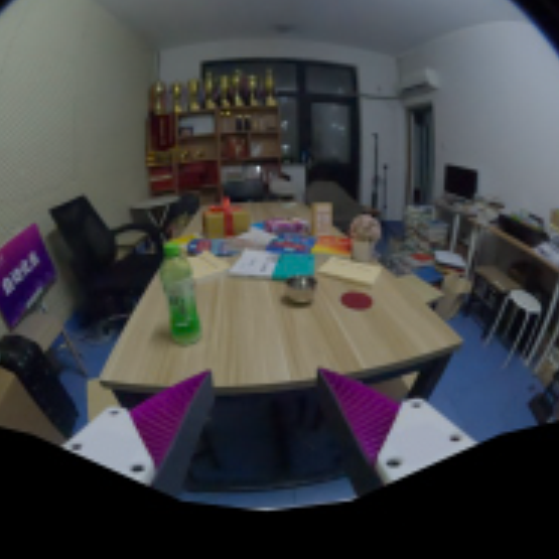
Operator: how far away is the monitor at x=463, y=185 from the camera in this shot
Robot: 2.29 m
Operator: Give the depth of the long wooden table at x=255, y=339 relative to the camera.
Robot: 0.56 m
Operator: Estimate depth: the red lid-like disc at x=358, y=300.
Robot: 0.70 m
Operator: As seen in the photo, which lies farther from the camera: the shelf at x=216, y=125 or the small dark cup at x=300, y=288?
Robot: the shelf
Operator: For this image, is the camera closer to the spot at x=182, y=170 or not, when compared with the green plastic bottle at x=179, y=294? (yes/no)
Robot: no
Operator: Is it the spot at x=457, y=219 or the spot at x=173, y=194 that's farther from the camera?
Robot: the spot at x=173, y=194
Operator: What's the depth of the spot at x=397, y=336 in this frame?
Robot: 0.56 m
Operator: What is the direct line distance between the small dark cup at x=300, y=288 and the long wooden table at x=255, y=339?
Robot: 0.19 m
